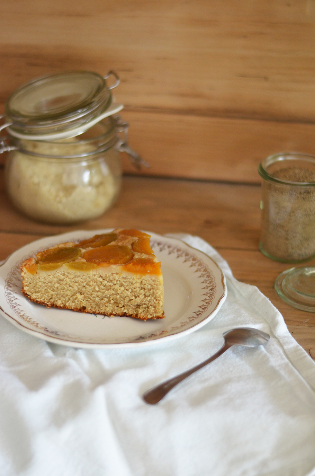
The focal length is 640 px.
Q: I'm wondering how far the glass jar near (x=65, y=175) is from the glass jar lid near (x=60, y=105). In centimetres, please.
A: 6.9
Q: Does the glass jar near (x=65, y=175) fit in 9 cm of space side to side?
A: No.
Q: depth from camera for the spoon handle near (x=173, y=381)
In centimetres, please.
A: 45.6
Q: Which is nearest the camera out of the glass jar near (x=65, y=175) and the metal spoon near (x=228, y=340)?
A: metal spoon
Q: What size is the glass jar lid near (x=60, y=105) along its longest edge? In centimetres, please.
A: 11.1
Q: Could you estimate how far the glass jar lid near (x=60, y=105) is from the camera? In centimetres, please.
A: 62.9
